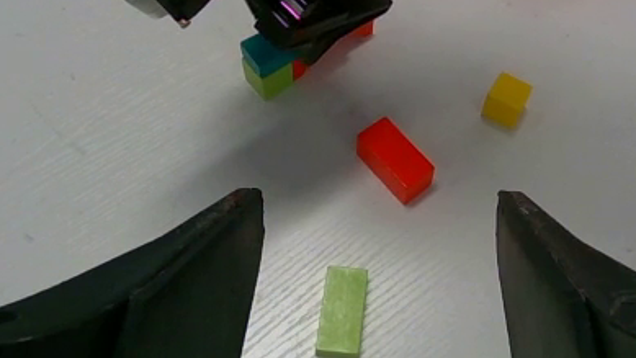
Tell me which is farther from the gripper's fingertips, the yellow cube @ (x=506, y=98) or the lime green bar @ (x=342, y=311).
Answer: the yellow cube
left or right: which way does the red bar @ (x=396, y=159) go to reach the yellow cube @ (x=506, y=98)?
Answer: right
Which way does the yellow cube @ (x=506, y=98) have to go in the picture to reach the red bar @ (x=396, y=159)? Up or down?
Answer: down
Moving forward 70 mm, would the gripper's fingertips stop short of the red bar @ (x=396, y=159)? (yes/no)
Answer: yes
